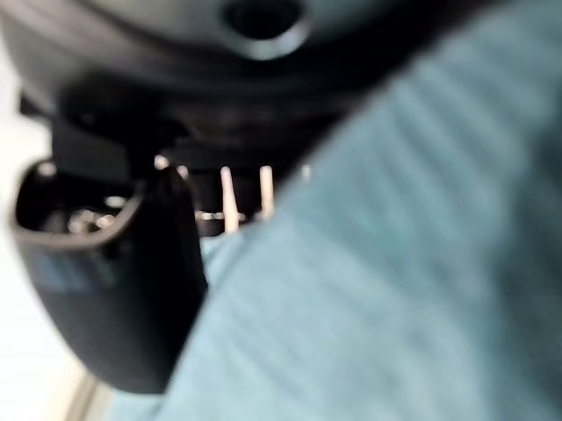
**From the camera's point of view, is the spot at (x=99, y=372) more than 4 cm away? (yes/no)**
yes

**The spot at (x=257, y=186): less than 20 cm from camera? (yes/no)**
yes

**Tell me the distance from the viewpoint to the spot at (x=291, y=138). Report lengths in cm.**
roughly 6.1 cm

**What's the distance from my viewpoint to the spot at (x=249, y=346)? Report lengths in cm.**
roughly 5.2 cm

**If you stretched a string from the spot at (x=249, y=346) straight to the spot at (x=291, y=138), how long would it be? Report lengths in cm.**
roughly 4.5 cm

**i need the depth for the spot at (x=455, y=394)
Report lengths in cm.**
roughly 4.0 cm

